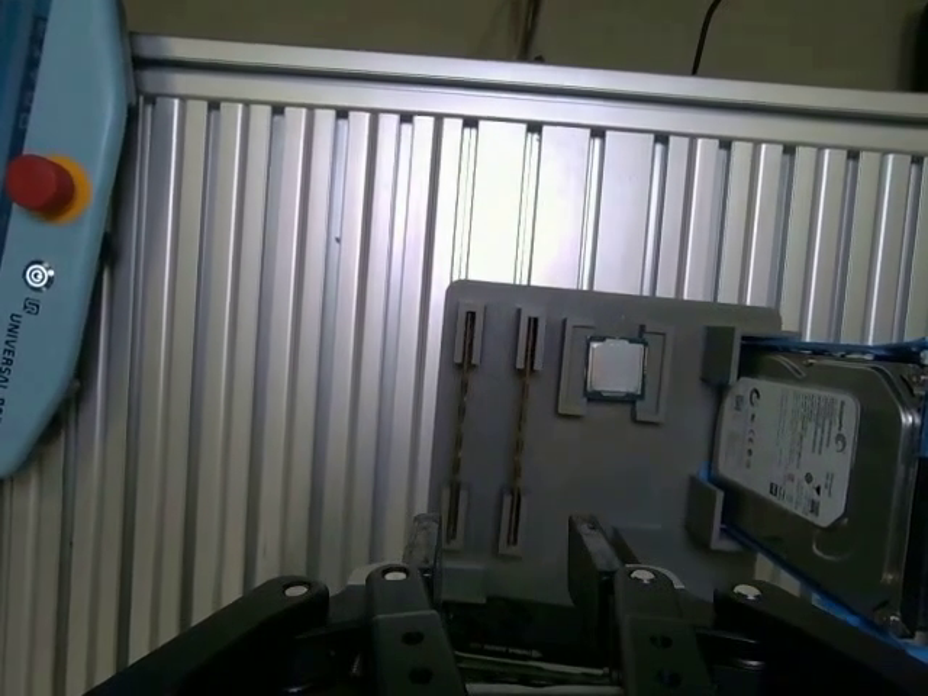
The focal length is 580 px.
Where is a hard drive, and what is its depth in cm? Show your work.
Pixel: (819, 442)
Endpoints: (819, 344), (819, 587)
Apparent size = 587 − 344 = 243 px
Real size ≈ 10.7 cm
Depth = focal length × real size / apparent size = 580 × 10.7 / 243 = 25.5 cm
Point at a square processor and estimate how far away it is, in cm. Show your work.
Pixel: (614, 358)
Endpoints: (614, 399), (617, 338)
Apparent size = √((617 − 614)² + (399 − 338)²) = 61 px
Real size ≈ 3.6 cm
Depth = focal length × real size / apparent size = 580 × 3.6 / 61 = 34.2 cm
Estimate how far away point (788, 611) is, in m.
0.099
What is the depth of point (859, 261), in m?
0.353
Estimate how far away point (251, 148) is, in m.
0.352
